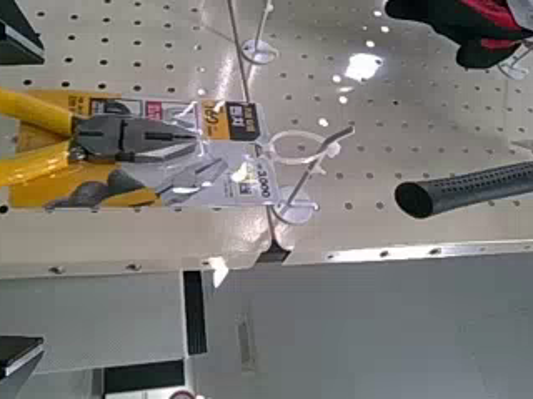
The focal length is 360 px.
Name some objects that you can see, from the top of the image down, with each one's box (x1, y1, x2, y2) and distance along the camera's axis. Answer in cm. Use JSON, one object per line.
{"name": "metal pegboard hook", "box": [242, 0, 280, 65], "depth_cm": 35.8}
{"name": "metal pegboard hook", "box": [498, 48, 533, 80], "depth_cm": 43.3}
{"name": "metal pegboard hook", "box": [270, 126, 355, 224], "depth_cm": 28.1}

